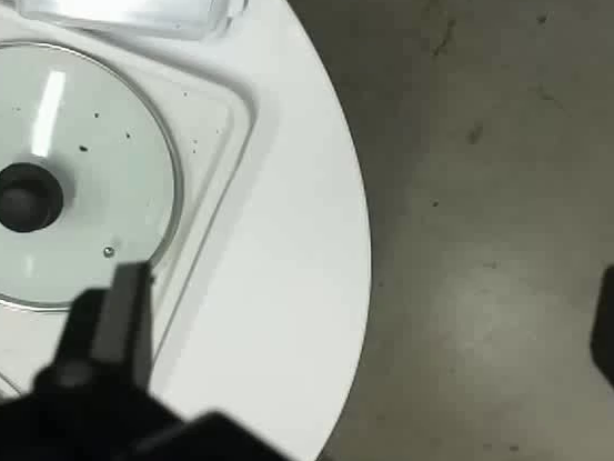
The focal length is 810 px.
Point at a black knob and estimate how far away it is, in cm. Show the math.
Pixel: (26, 193)
Endpoints: (16, 164), (37, 229)
Size in the image = sqrt((37 - 16)**2 + (229 - 164)**2) = 68 px
Real size ~ 5.5 cm
Depth = focal length * real size / size in the image = 810 * 5.5 / 68 = 65.5 cm
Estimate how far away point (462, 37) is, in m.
1.355
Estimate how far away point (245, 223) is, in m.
0.698
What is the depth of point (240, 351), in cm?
75.1
